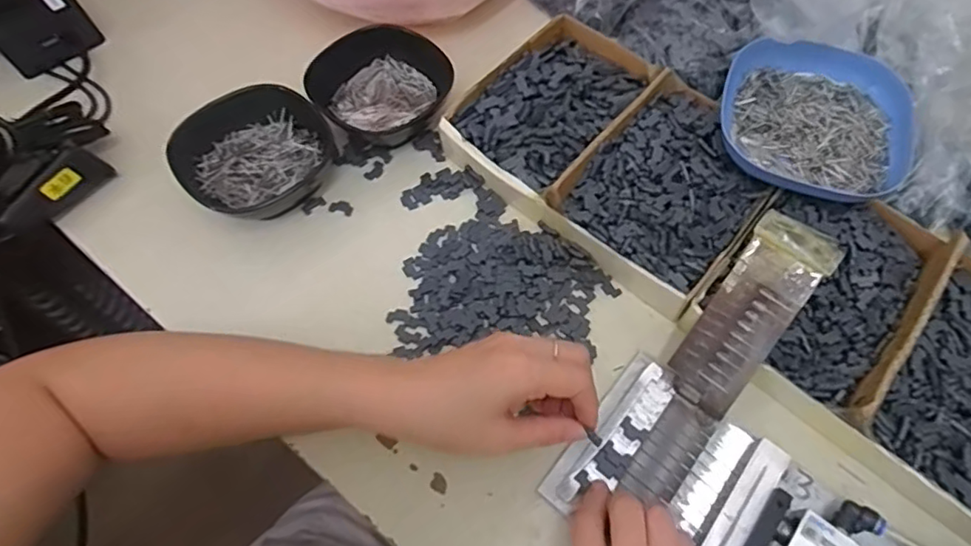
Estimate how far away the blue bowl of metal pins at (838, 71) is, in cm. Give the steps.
Edges: (720, 120), (914, 120)
Real size ≈ 15.3 cm
Size in the image = 914 - 720 = 194 px
Focal length ≈ 590 px
Depth = focal length · real size / size in the image = 590 · 15.3 / 194 = 46.5 cm
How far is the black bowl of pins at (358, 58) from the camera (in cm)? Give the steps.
Edges: (336, 125), (424, 36)
Real size ≈ 10.6 cm
Size in the image = √((424 - 336)² + (125 - 36)²) = 125 px
Depth = focal length · real size / size in the image = 590 · 10.6 / 125 = 50.0 cm
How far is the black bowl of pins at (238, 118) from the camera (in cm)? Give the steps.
Edges: (165, 151), (338, 151)
Real size ≈ 13.6 cm
Size in the image = 338 - 165 = 173 px
Depth = focal length · real size / size in the image = 590 · 13.6 / 173 = 46.4 cm
